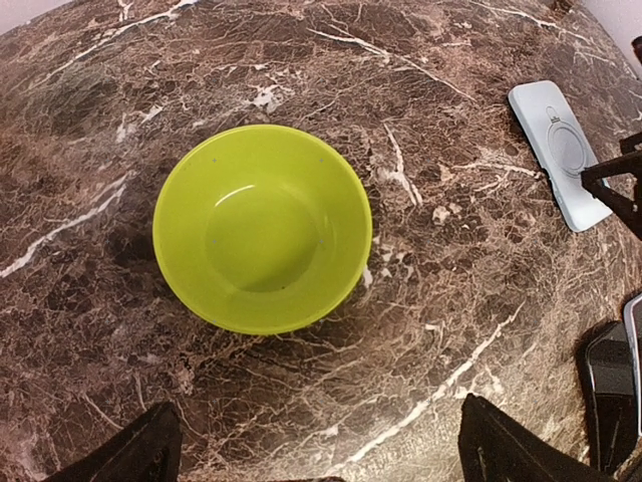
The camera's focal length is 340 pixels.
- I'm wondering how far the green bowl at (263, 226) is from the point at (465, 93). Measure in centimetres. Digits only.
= 22.9
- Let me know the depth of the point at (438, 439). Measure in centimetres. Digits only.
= 19.8
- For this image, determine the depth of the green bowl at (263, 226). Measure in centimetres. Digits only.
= 20.9
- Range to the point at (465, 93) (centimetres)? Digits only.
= 28.2
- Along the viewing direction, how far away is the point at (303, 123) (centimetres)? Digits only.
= 24.8
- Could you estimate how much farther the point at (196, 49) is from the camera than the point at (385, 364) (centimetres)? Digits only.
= 4.9
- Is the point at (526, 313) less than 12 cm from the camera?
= No
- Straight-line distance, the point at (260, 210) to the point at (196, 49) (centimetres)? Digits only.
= 17.1
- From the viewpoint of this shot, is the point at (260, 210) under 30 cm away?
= Yes
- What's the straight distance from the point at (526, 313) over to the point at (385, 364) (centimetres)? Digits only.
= 12.4
